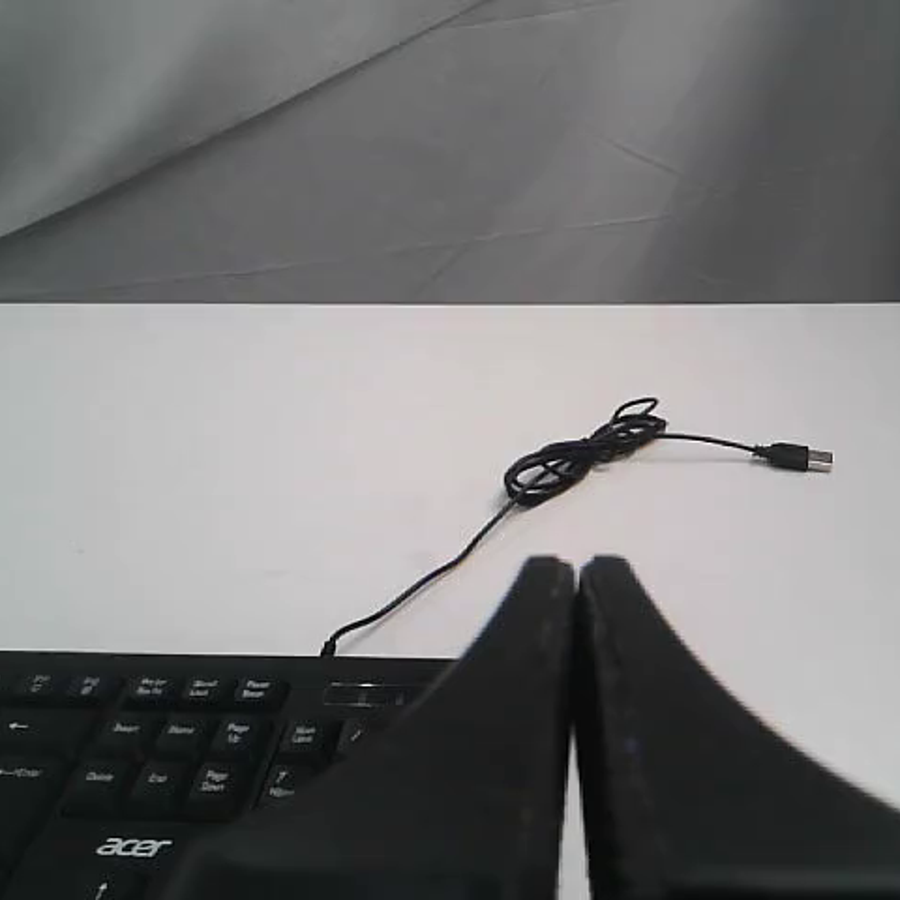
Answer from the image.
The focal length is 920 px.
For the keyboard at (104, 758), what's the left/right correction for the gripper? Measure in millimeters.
For the keyboard at (104, 758): 154mm to the left.

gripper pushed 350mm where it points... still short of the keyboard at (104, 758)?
No

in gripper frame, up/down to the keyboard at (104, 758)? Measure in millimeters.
Jog 145mm down.

